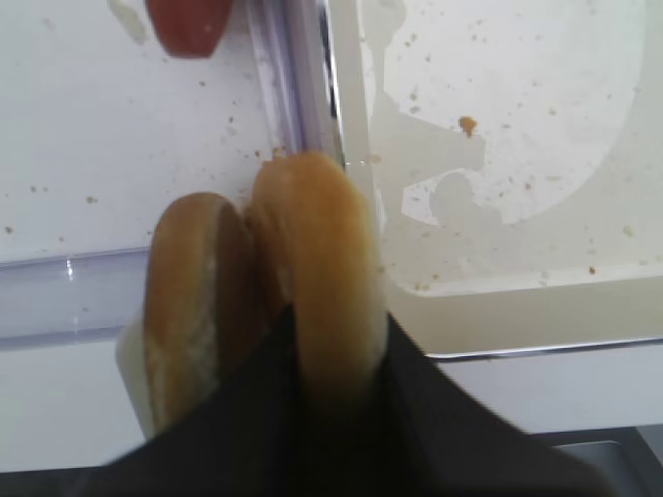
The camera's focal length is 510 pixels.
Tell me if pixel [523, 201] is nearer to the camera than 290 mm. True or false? true
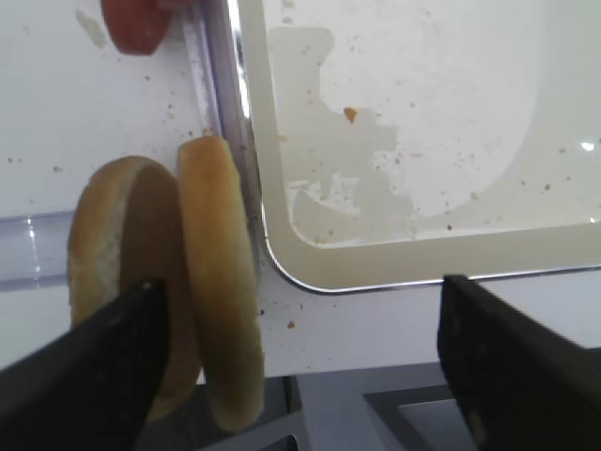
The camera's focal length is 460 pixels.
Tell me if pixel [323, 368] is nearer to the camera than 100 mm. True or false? false
